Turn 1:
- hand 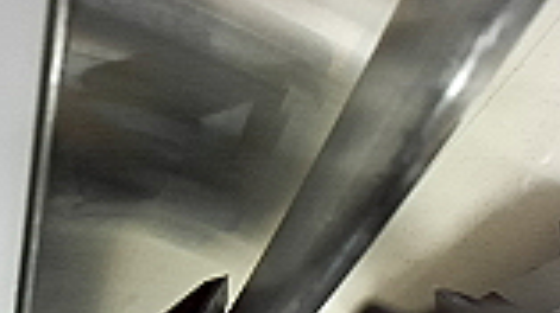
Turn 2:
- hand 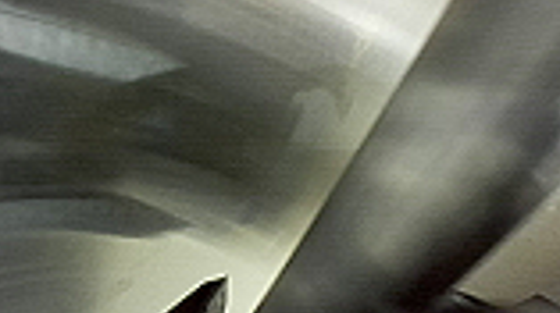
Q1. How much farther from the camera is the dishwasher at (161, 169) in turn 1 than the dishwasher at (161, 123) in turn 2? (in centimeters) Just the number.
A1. 5.6

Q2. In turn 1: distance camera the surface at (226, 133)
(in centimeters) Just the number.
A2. 18.0

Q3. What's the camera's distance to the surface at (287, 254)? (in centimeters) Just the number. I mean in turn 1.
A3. 9.3

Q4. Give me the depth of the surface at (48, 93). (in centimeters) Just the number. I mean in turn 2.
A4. 10.3

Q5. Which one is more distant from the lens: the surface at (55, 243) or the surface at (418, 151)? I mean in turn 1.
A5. surface at (55, 243)

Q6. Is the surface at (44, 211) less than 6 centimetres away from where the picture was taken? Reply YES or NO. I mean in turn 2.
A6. NO

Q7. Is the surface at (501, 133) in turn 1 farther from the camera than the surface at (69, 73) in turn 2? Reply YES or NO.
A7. YES

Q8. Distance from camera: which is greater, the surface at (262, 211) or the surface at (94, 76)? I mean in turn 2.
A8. surface at (262, 211)

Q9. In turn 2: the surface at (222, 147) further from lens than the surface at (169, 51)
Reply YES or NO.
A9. YES

